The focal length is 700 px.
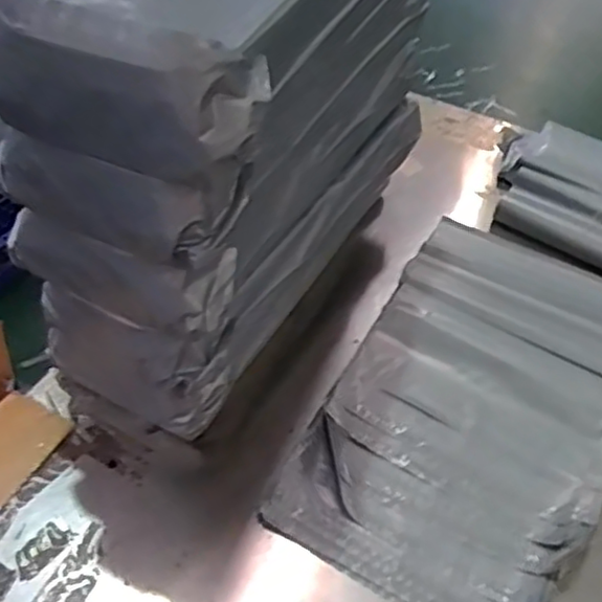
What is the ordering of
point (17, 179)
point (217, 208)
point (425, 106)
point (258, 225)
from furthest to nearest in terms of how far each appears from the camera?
point (425, 106) > point (258, 225) > point (17, 179) > point (217, 208)

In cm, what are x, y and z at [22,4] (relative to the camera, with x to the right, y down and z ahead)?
(-21.1, -22.5, 51.7)

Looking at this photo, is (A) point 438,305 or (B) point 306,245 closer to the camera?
(B) point 306,245

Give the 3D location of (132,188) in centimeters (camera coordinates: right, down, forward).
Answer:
(-14.4, -9.6, 59.5)

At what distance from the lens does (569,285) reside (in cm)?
113.1

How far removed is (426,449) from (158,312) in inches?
15.80

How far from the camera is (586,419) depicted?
947mm

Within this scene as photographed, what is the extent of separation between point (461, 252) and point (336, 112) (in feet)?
1.413

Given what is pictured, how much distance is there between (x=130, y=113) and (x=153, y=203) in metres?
0.090

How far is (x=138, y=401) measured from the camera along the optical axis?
92.1 cm

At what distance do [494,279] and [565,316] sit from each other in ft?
0.401

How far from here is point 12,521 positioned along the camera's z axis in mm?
814

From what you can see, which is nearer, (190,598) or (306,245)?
(190,598)

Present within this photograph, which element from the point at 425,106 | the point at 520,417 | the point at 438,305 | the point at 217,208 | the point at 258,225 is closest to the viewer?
the point at 217,208

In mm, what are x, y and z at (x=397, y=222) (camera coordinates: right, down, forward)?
(188, -154, 1356)

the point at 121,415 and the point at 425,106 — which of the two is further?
the point at 425,106

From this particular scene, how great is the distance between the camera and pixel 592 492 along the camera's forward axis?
87.9cm

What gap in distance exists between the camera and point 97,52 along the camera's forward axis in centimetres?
50.5

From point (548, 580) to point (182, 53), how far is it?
680 millimetres

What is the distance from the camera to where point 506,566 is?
81.3 cm

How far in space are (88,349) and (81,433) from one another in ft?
0.350

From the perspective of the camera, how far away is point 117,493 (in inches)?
33.54

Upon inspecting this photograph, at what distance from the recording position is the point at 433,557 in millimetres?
819
